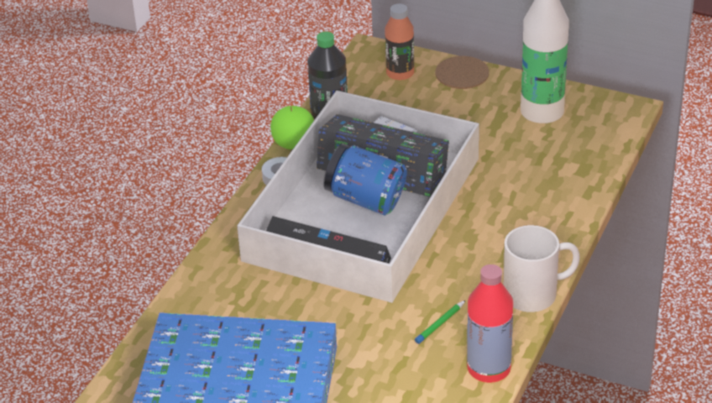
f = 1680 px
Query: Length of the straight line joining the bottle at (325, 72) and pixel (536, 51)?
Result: 0.36 m
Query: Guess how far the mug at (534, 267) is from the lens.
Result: 2.50 m
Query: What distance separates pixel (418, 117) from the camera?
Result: 2.85 m
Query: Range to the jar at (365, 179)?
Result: 2.65 m
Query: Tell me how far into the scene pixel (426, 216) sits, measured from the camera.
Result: 2.65 m
